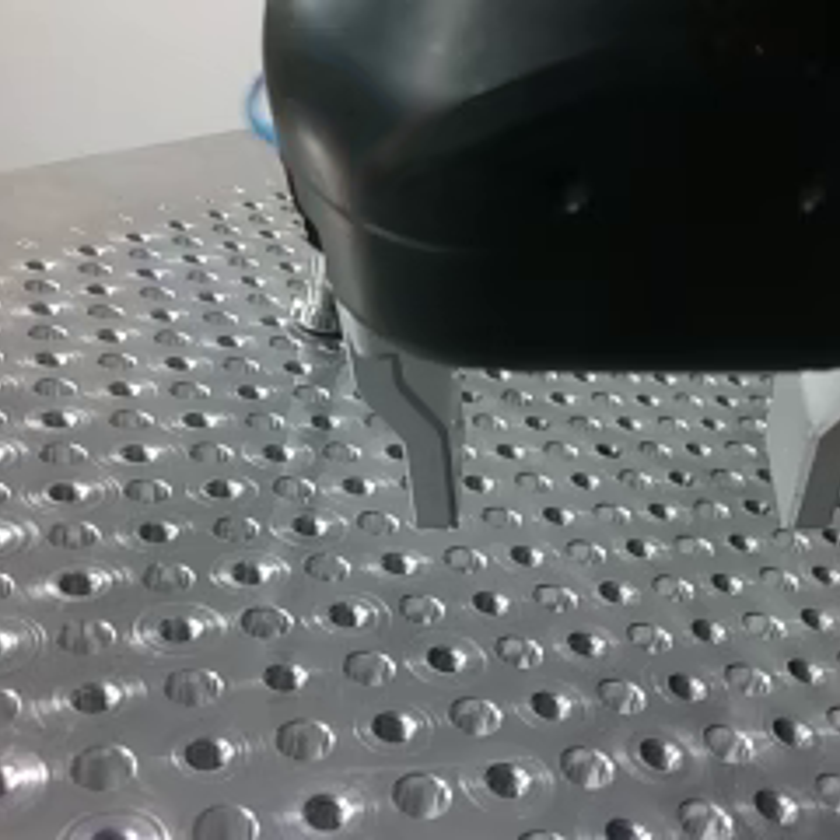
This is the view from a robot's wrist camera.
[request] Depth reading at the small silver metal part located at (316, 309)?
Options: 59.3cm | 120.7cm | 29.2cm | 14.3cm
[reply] 29.2cm
